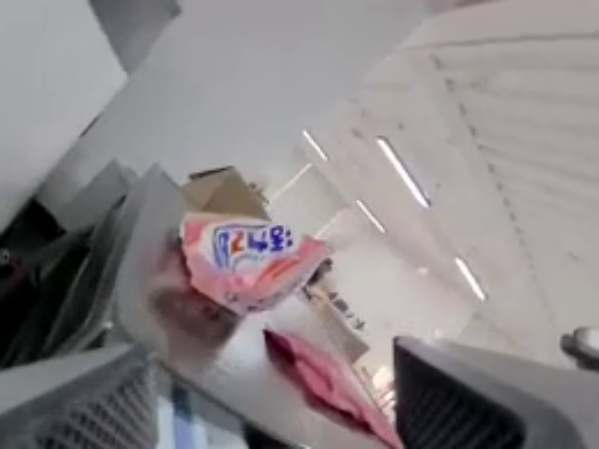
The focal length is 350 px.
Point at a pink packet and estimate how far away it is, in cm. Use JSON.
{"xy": [245, 265], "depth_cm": 39.5}
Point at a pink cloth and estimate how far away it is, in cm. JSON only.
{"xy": [300, 360], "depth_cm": 46.1}
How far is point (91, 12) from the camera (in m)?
0.30
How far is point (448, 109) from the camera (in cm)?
260.4
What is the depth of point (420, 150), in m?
3.75
